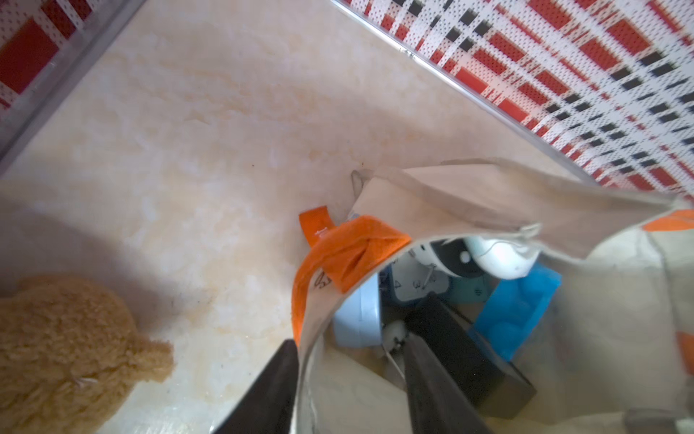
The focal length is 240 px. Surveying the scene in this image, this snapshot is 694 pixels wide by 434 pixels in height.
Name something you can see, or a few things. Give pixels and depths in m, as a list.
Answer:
- orange handle (349, 248): 0.118 m

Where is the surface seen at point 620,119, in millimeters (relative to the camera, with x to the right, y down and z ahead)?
(520, -172, 468)

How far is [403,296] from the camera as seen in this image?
0.950ft

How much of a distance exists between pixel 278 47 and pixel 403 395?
40.4 centimetres

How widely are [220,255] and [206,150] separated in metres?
0.115

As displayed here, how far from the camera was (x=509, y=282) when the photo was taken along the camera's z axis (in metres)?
0.249

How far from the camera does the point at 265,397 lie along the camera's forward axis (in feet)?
0.214

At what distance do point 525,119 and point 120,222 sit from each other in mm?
705

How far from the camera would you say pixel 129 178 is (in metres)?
0.253

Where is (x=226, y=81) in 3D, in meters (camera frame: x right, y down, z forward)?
(-0.157, -0.156, 0.306)

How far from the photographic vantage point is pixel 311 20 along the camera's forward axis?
369mm

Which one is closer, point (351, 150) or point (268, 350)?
point (268, 350)

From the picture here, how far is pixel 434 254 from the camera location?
0.829 ft

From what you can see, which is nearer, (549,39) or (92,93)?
(92,93)

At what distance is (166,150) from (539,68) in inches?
23.31

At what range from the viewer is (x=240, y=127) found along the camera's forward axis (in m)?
0.302

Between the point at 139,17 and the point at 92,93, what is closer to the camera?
the point at 92,93

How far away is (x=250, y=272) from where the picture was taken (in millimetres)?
274
